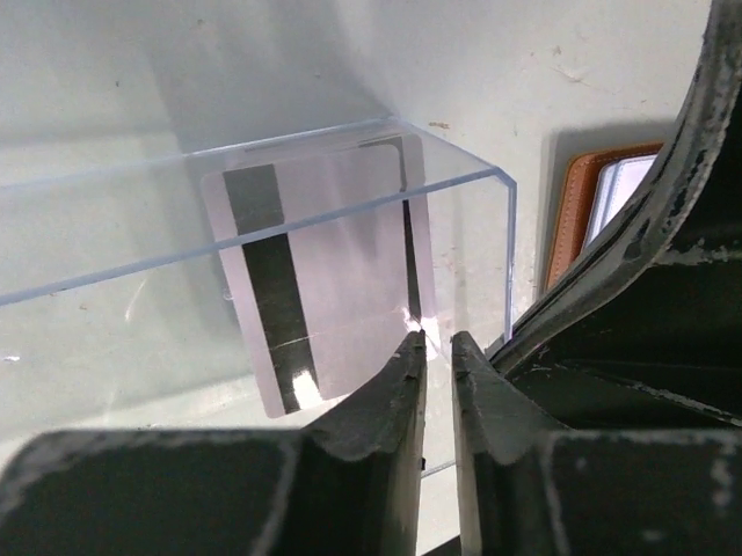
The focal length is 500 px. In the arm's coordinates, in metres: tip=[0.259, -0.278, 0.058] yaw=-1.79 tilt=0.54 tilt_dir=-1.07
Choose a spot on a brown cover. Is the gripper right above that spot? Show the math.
Brown cover: pixel (577, 194)
Where the gripper would land: (388, 276)
Gap right in the picture ≈ 0.079 m
Gap up in the picture ≈ 0.021 m
Picture right, in the arm's axes = (cos(yaw), sin(yaw)) = (cos(-1.79), sin(-1.79)) = (-0.217, -0.976)
Picture up, in the arm's axes = (-sin(yaw), cos(yaw)) = (0.976, -0.217)
Move = gap right × picture right + gap up × picture up = 0.079 × (-0.217, -0.976) + 0.021 × (0.976, -0.217) = (0.003, -0.082) m
Target = tip + move = (0.259, -0.278) + (0.003, -0.082) = (0.262, -0.360) m
Length of the move = √(0.003² + (-0.082)²) = 0.082 m
Lined up (within 0.02 m)? 0.082 ≥ 0.02, so no
